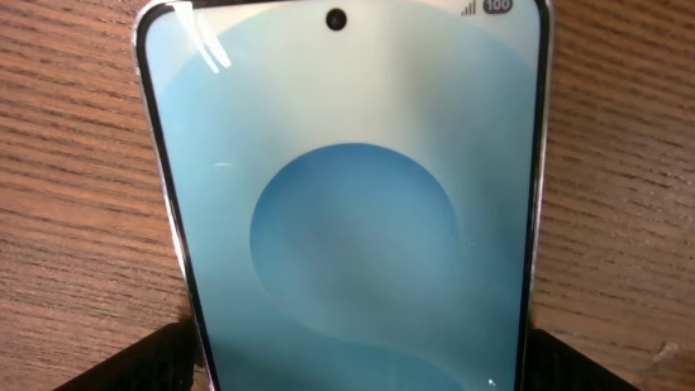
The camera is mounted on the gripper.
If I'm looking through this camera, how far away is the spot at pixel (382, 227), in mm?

~80 mm

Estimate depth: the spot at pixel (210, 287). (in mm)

~86 mm

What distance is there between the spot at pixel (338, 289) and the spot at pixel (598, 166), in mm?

~59 mm

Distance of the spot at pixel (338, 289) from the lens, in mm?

~84 mm

